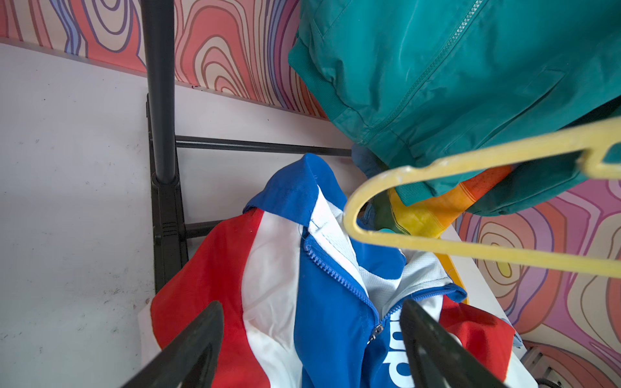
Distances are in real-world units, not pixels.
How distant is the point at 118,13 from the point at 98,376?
51.8 cm

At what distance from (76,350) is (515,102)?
514 millimetres

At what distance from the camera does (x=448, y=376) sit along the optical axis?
64 mm

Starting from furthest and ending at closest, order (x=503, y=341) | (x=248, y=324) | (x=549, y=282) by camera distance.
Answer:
(x=549, y=282)
(x=503, y=341)
(x=248, y=324)

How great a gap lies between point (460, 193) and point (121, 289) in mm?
460

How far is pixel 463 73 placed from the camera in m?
0.27

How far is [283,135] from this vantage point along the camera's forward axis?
1.813 ft

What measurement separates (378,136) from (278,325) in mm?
282

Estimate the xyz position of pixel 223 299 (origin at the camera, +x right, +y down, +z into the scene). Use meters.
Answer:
(-0.073, 0.084, 0.180)

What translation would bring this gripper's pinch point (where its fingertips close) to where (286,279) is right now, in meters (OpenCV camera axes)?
(-0.019, 0.012, 0.069)

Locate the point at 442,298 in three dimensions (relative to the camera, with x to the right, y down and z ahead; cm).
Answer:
(16.1, 12.4, 26.7)

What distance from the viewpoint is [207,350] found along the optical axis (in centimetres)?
8.2

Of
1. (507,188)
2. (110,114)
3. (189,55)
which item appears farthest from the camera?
(189,55)

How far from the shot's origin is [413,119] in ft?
1.04

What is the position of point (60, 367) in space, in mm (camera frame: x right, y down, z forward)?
(-244, 160, 210)

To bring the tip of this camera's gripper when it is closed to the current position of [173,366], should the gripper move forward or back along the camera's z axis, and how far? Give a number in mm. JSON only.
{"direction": "back", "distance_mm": 32}

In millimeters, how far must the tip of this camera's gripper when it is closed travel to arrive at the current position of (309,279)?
70

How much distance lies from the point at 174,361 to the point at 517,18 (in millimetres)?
381

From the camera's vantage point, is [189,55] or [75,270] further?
[189,55]

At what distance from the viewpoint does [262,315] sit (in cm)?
17.1

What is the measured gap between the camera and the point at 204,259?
0.623 ft

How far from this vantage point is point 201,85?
527mm

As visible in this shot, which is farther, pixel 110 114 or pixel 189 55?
pixel 189 55

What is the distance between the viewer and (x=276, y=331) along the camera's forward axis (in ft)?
0.56

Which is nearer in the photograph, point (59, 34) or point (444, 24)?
point (444, 24)

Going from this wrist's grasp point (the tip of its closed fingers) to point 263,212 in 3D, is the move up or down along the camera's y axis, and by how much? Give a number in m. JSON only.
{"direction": "up", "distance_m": 0.035}

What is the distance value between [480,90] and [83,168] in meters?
0.54
